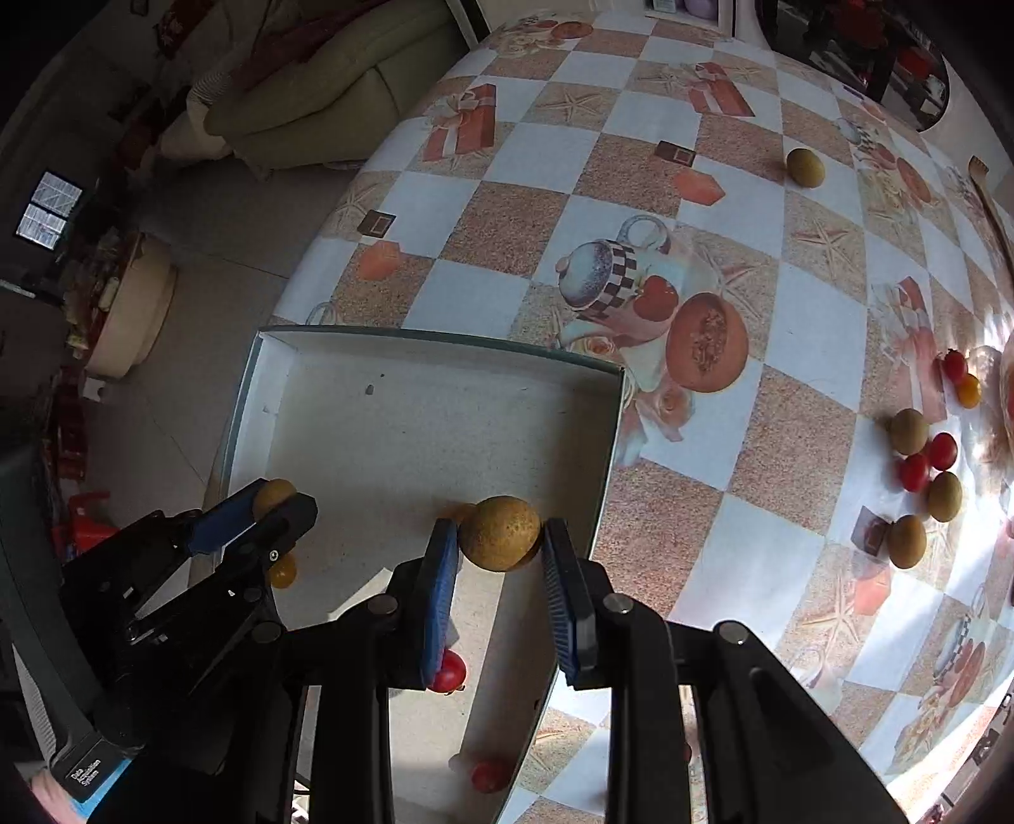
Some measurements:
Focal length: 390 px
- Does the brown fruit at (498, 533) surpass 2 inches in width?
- No.
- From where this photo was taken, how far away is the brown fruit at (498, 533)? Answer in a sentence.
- From where the picture was taken, the brown fruit at (498, 533) is about 4.4 inches away.
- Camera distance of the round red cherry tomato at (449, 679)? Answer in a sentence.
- The depth of the round red cherry tomato at (449, 679) is 6.0 inches.
